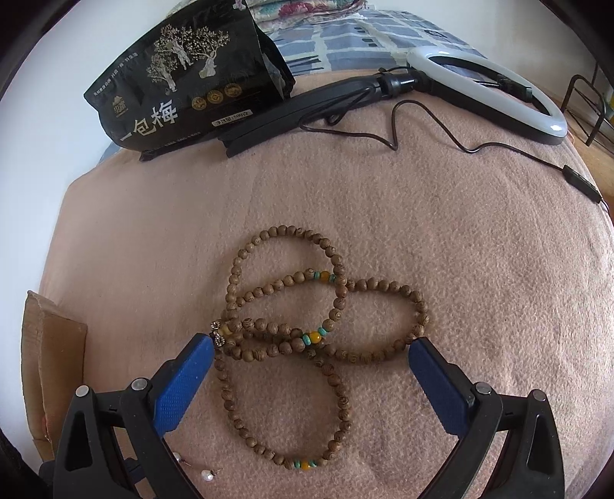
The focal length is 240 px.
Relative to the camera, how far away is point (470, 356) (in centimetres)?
10.1

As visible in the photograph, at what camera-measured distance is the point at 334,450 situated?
0.309ft

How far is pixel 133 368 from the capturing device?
0.14 meters

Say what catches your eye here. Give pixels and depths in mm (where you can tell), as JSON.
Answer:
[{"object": "wooden bead necklace", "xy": [326, 330]}, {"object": "pink blanket", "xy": [480, 269], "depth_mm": 117}, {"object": "black snack bag", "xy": [192, 81], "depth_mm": 152}]

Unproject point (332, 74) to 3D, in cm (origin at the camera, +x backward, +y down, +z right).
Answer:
(-22.5, -24.3, 2.9)

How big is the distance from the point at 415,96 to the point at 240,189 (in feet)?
0.69

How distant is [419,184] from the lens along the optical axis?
0.483ft

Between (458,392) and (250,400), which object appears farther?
(250,400)

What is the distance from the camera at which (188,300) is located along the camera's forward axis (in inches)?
5.95

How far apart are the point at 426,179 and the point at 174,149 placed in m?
0.28

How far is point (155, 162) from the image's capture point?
0.24 m

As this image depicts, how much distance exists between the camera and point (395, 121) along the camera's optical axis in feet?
0.57

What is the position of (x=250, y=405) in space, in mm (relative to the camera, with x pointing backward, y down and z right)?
(-117, 81, -34)

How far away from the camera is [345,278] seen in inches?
4.97

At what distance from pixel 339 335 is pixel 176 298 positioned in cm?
12.0

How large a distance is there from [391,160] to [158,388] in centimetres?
19.6

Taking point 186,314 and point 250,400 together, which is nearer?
point 250,400

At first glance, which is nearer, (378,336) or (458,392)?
(458,392)
